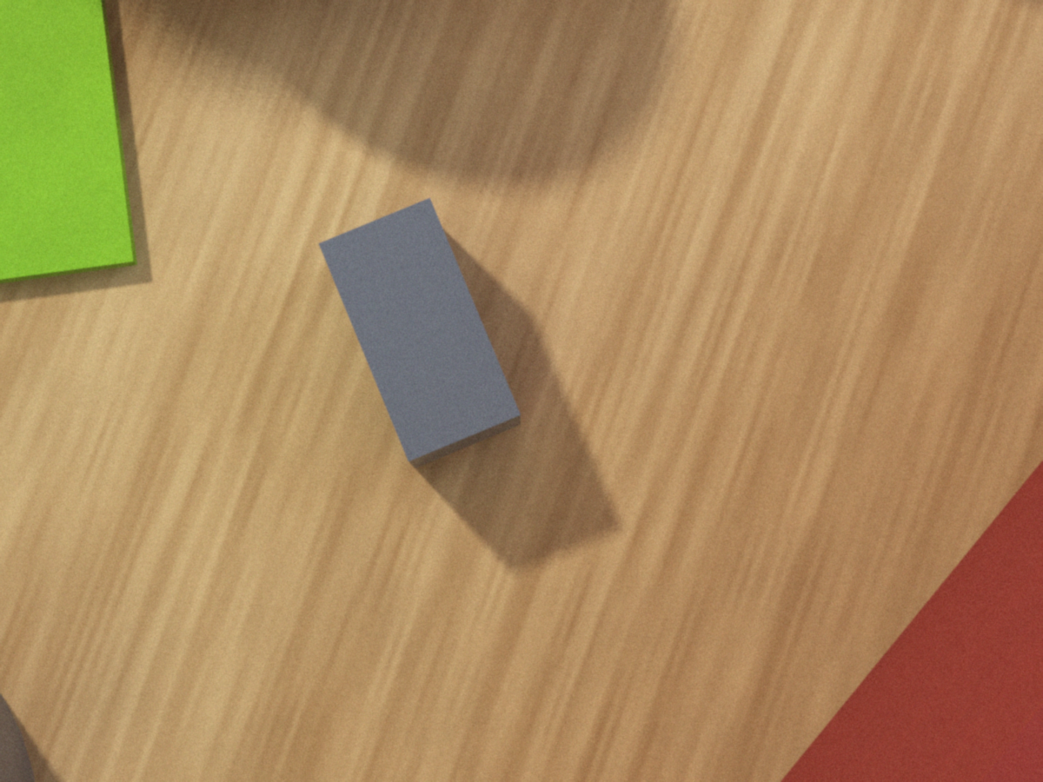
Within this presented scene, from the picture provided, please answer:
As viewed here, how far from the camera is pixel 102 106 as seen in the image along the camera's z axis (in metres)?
0.383

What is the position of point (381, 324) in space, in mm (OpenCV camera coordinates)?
(-24, -11, 360)

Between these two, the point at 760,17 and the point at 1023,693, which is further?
the point at 760,17

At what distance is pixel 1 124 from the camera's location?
38.3 centimetres

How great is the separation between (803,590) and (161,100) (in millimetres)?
149

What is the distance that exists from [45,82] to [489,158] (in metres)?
0.083

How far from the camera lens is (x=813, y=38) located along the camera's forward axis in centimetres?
38.9

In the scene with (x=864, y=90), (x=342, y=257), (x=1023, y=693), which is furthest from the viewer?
(x=864, y=90)

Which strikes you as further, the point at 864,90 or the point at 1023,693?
the point at 864,90

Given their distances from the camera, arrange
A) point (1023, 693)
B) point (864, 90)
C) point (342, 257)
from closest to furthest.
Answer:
1. point (1023, 693)
2. point (342, 257)
3. point (864, 90)

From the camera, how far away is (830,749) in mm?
358

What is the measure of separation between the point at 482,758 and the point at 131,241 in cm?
11.4

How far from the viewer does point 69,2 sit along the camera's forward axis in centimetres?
38.5

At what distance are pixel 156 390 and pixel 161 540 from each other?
0.090 ft

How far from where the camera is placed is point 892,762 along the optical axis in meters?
0.309

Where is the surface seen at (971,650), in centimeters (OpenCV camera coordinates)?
(6.8, 4.0, 31.8)

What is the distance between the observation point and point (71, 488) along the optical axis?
1.251 feet

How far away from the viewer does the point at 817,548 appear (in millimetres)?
381

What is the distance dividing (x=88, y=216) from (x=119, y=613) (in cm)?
7.2

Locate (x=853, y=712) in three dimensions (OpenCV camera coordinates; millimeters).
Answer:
(58, 56, 363)

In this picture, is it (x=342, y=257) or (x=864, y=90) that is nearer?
(x=342, y=257)

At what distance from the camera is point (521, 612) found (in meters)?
0.380
